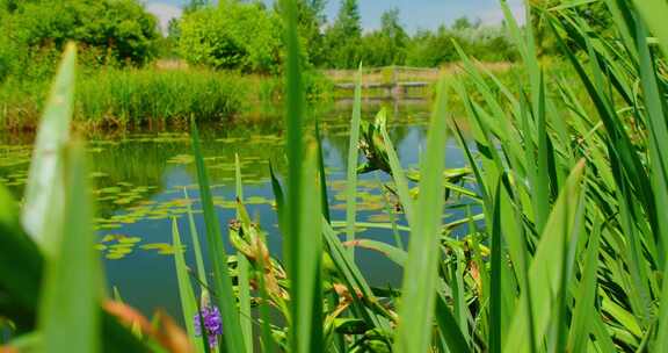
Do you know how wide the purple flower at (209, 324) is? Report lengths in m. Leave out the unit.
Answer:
0.04
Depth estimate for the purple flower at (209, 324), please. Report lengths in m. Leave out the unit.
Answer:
1.45
